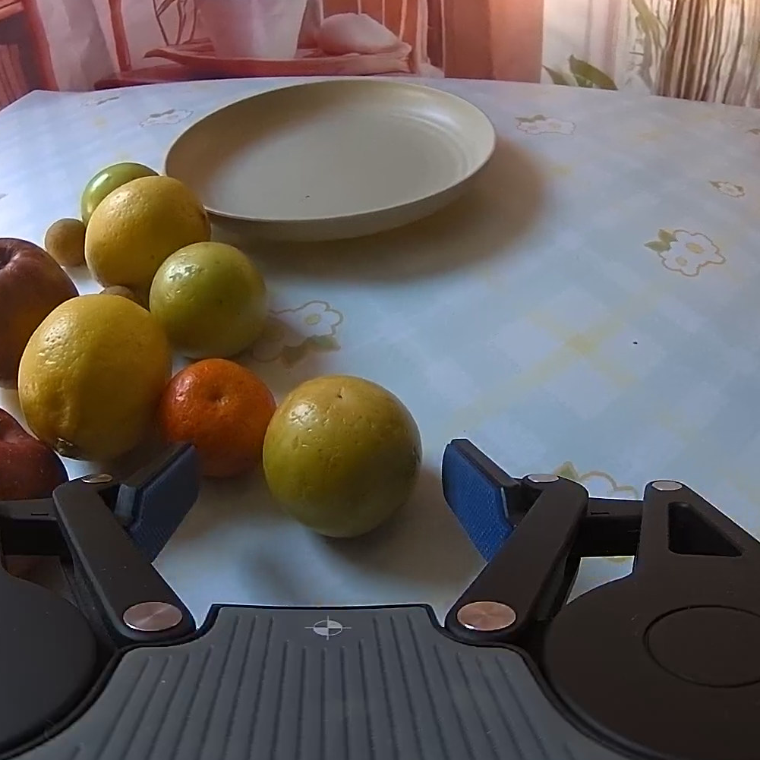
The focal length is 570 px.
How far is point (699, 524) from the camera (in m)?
0.07
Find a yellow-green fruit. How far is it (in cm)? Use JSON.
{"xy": [340, 446], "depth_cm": 14.6}
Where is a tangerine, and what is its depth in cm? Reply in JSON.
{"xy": [214, 405], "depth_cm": 17.3}
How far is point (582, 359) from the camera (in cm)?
20.7
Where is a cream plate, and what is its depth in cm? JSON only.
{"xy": [340, 158], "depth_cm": 34.3}
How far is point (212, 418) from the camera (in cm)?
17.1
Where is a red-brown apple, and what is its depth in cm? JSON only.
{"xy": [7, 285], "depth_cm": 20.1}
